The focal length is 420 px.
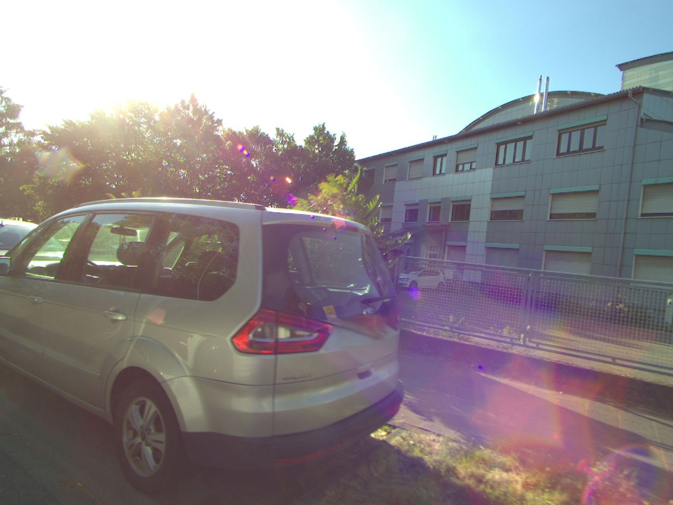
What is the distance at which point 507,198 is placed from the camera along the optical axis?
83.4 ft

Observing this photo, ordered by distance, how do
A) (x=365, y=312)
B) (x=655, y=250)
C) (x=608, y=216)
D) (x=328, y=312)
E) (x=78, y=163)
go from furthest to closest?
(x=78, y=163) → (x=608, y=216) → (x=655, y=250) → (x=328, y=312) → (x=365, y=312)

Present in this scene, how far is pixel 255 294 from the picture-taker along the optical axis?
217 cm

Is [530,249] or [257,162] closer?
[530,249]

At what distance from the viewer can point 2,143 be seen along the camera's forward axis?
6153 centimetres

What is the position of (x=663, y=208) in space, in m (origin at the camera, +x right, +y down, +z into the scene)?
(14.70, -1.91, 17.94)

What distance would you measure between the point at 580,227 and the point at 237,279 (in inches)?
905

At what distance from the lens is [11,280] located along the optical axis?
3.67m

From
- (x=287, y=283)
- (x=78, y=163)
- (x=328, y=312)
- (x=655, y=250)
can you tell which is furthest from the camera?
(x=78, y=163)

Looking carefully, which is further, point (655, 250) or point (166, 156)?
point (166, 156)

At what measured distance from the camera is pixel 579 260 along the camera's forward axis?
21092 millimetres

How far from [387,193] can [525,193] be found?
14077 mm

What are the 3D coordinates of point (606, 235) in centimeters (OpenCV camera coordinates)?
(1329, -80, 1980)

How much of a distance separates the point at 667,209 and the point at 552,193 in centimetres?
564

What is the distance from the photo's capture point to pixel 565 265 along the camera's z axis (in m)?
21.7

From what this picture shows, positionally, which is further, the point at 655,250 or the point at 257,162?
the point at 257,162

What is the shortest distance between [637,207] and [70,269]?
2243 centimetres

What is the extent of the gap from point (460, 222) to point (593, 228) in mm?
9120

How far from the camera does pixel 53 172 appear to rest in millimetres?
27634

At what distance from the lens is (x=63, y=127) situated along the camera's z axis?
3041 centimetres

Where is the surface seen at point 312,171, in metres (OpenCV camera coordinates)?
(-1.96, -6.52, 35.25)

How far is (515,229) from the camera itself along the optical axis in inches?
962

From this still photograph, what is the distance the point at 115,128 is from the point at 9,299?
29860mm
